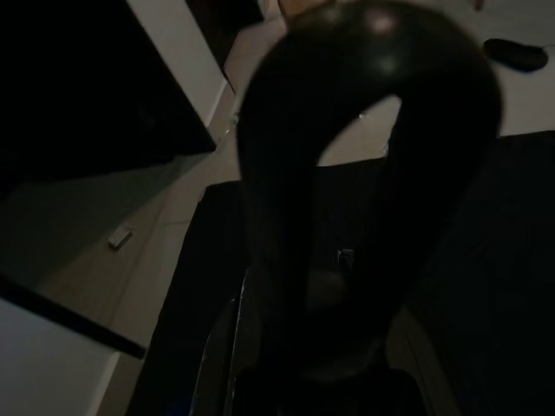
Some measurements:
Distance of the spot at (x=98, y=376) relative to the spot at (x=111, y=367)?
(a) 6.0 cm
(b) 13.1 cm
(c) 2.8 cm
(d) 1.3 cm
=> (c) 2.8 cm
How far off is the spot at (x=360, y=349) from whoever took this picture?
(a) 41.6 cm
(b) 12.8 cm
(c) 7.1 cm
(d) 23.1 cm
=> (c) 7.1 cm
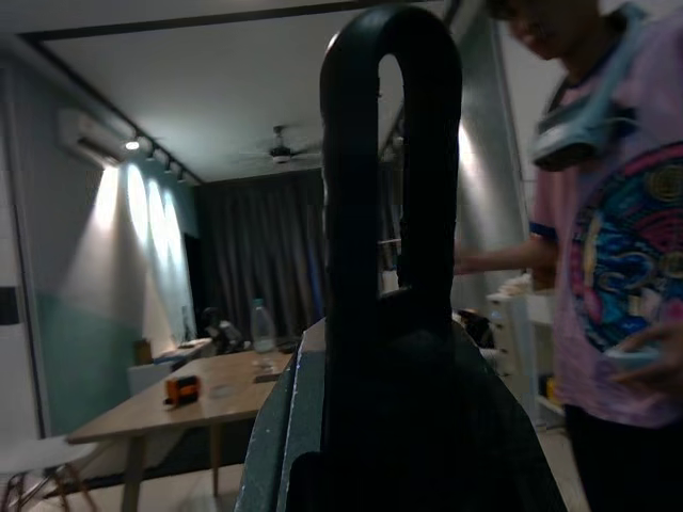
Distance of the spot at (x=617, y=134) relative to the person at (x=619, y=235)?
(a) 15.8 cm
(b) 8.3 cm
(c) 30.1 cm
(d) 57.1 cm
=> (a) 15.8 cm
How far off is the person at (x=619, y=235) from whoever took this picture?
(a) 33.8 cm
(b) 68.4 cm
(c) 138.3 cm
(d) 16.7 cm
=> (b) 68.4 cm
